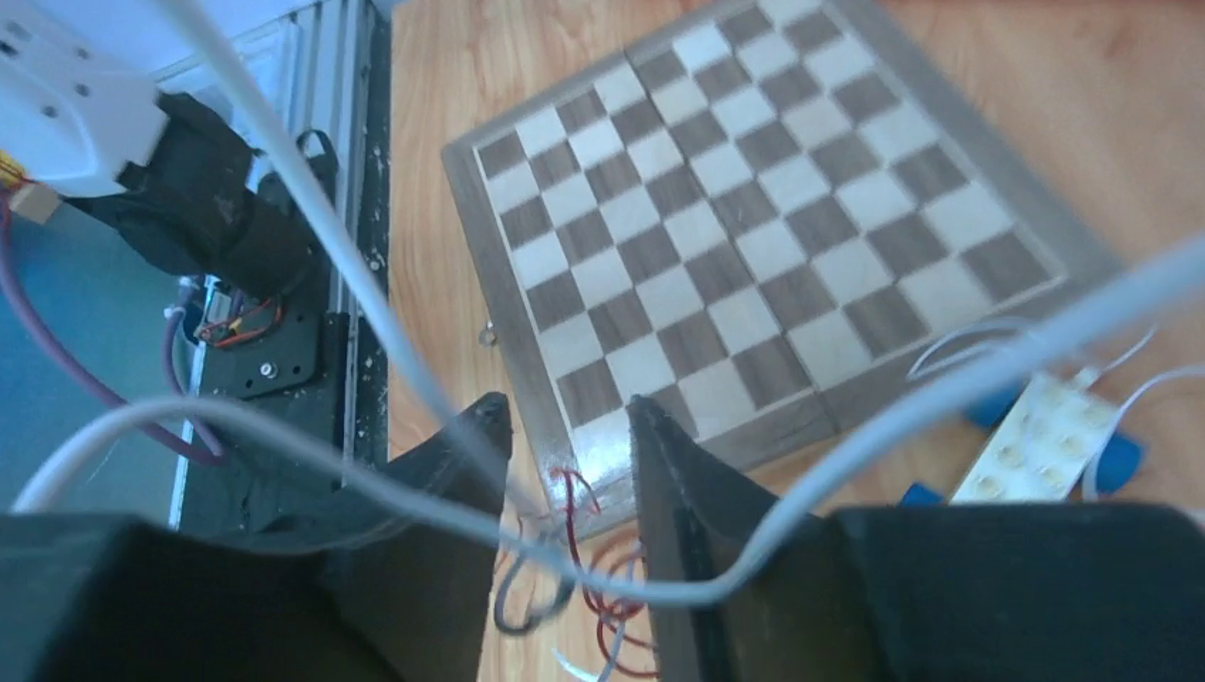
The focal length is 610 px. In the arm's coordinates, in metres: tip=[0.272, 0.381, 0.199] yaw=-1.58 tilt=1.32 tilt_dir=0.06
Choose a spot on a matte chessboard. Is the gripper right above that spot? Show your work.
Matte chessboard: at (755, 212)
Spot straight below the gripper: (675, 512)
Error right in the image ≈ 0.053 m
Error up in the image ≈ 0.156 m
Image right, in the arm's axes = (cos(yaw), sin(yaw)) = (cos(-1.58), sin(-1.58)) = (-0.009, -1.000)
Image up, in the arm's axes = (-sin(yaw), cos(yaw)) = (1.000, -0.009)
Move = error right · image right + error up · image up = 0.053 · (-0.009, -1.000) + 0.156 · (1.000, -0.009) = (0.156, -0.054) m
Target = tip + move = (0.272, 0.381) + (0.156, -0.054) = (0.428, 0.327) m
Distance to move = √(0.156² + (-0.054)²) = 0.165 m
Lined up (within 0.02 m)? 0.165 ≥ 0.02, so no
